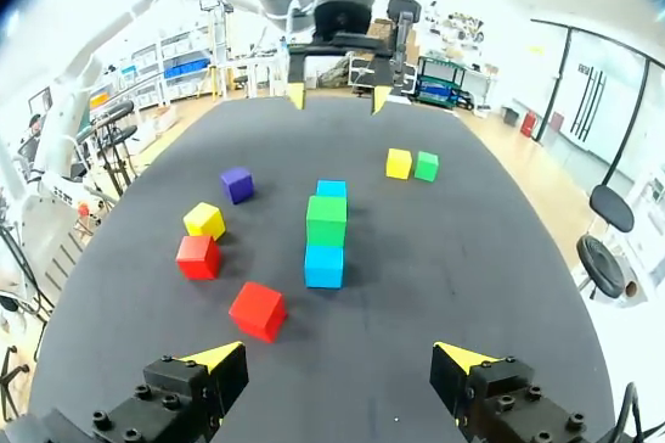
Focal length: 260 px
As the camera sees it, on which side, left or right, is the yellow cube at pixel (203, 219) free to be touched without a sideways swipe also catching the green cube at pixel (325, 217)?
left
If an outpainting tool extended the scene outward past the blue cube at pixel (322, 259), away from the red cube at pixel (198, 258), which border would grow, right or left?
right
In a photo editor, should I drag the blue cube at pixel (322, 259) left or right to bring it horizontally closer to the red cube at pixel (198, 258)?
left
A puck slides from the yellow cube at pixel (203, 219) horizontally toward the right border of the image. Will it go over the image's central vertical line?
yes
